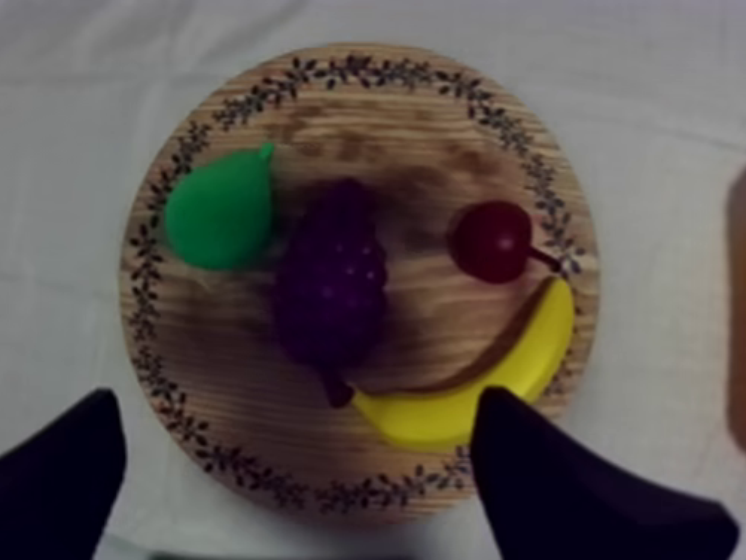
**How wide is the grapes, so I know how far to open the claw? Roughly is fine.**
roughly 62 mm

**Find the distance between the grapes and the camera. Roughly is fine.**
roughly 311 mm

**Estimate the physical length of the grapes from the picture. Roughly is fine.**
roughly 121 mm

